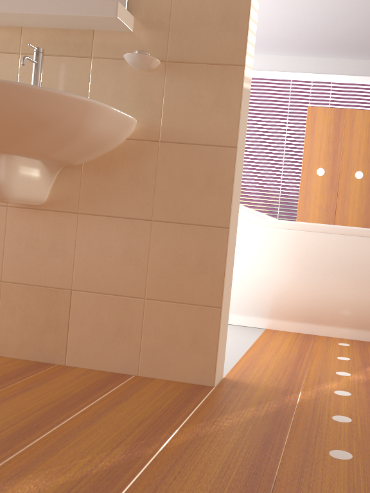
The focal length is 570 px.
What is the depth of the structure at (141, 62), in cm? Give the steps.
Edges: (123, 57), (160, 62)
Physical size ≈ 12.2 cm
Size in the image = sqrt((160 - 123)^2 + (62 - 57)^2) = 37 px
Depth = focal length * physical size / size in the image = 570 * 12.2 / 37 = 187.9 cm
